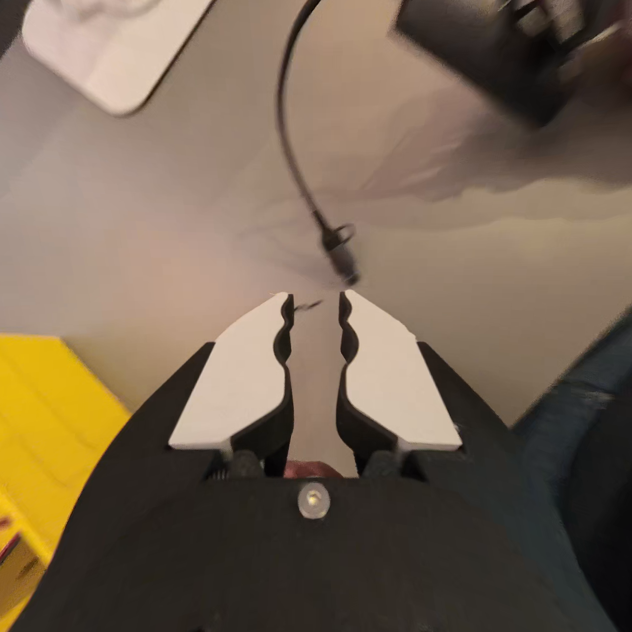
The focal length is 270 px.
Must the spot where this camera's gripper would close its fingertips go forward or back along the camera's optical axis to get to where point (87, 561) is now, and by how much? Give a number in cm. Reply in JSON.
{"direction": "back", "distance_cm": 9.8}

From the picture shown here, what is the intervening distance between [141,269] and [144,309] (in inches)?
1.40

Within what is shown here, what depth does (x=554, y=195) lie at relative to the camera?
0.187 m

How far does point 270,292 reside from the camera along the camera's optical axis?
218mm

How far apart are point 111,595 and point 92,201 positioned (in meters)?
0.312

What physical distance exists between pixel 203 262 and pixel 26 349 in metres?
0.152

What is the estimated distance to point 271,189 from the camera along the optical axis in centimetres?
22.1

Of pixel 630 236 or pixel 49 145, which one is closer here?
pixel 630 236

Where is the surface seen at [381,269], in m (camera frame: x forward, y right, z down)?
(0.205, 0.051, -0.036)

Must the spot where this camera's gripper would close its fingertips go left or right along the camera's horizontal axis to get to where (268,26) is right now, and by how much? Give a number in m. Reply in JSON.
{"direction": "left", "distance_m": 0.041}

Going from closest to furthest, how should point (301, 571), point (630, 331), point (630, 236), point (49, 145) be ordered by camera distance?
point (301, 571) → point (630, 236) → point (630, 331) → point (49, 145)

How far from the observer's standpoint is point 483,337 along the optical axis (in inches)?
7.56

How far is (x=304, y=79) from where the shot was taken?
21.9cm

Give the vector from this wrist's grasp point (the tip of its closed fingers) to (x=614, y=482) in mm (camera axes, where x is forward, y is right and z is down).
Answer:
(26, 190, 116)

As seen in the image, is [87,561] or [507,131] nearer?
[87,561]

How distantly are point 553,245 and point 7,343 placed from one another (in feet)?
1.336

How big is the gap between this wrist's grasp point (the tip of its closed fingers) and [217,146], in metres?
0.183

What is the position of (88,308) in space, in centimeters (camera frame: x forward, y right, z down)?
(24.4, -20.9, -0.7)

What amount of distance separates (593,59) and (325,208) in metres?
0.211

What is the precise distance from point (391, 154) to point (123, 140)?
0.241m

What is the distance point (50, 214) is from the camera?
254 millimetres

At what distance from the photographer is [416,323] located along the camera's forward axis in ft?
0.655

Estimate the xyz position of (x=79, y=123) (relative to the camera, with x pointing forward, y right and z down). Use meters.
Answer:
(0.252, -0.225, -0.183)

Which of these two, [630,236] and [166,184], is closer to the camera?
[630,236]

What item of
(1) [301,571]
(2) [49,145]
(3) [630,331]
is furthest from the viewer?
(2) [49,145]

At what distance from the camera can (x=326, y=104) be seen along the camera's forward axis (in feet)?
0.707

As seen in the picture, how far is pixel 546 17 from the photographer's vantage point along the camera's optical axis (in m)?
0.126
